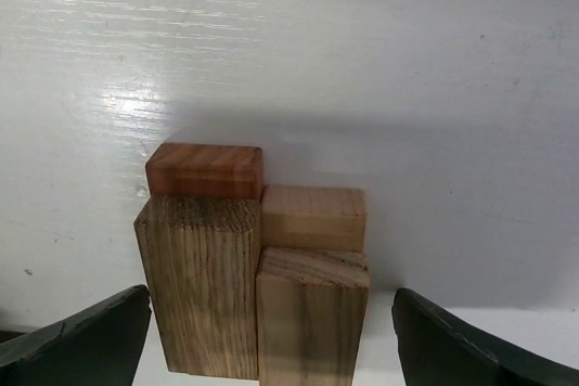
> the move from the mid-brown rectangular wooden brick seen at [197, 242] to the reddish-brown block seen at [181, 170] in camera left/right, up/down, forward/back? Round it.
Left by 1 centimetre, up by 2 centimetres and forward by 0 centimetres
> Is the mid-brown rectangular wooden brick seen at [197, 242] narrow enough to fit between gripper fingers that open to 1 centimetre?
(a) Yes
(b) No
(b) No
